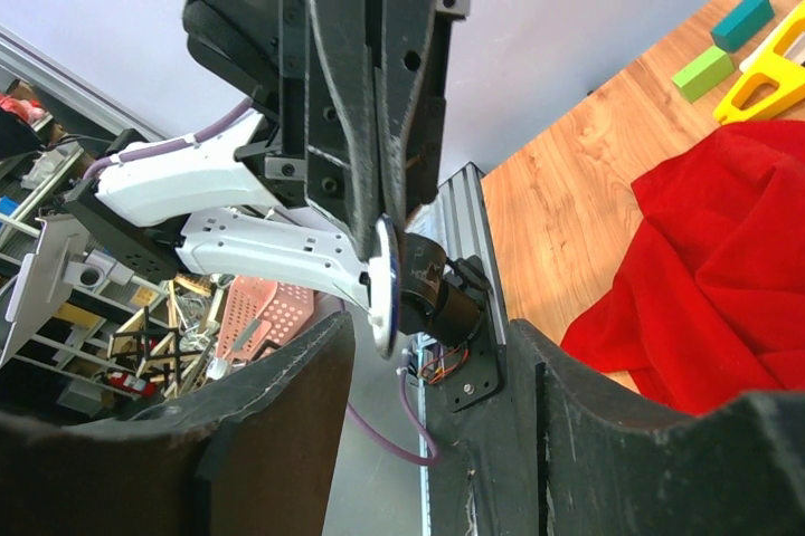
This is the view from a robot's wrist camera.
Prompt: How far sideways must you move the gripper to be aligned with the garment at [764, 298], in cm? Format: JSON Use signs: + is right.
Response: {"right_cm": 21.1}

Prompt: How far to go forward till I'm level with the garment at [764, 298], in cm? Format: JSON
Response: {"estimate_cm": 10.0}

